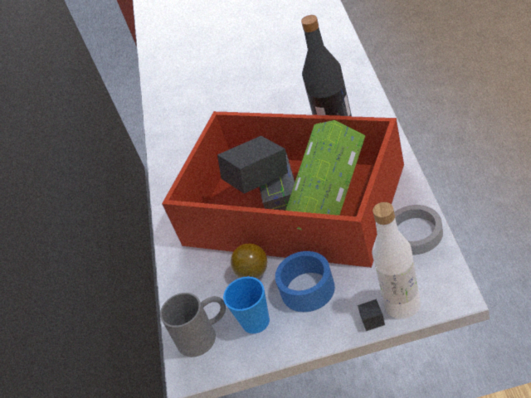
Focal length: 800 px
(1) So how far away from us is the mug at (196, 330) in this picture (cm)? Roughly is fine. Spell it out.
Solution: One hundred thirty-one centimetres
(2) The ball at (249, 261) is how far from the camera (cm)? Roughly is fine. Spell it out.
Solution: One hundred thirty-nine centimetres
(3) What's the depth to the cup at (245, 298) (cm)? Roughly is fine. Spell it out.
Solution: One hundred thirty-seven centimetres
